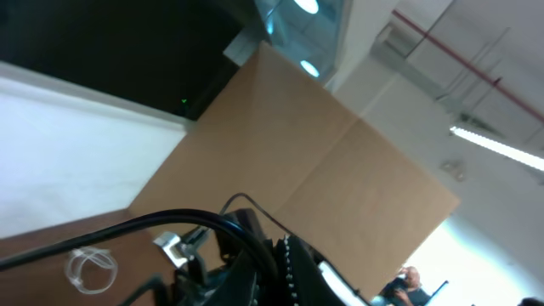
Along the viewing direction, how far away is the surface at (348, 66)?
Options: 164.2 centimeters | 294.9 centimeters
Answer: 294.9 centimeters
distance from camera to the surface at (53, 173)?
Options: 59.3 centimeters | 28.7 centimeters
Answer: 59.3 centimeters
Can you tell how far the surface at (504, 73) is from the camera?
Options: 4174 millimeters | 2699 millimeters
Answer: 2699 millimeters
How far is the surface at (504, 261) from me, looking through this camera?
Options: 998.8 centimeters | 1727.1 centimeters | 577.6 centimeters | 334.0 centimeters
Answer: 334.0 centimeters
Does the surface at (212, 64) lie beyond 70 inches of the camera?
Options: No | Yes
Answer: No
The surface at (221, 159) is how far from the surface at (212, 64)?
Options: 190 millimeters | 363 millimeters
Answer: 363 millimeters
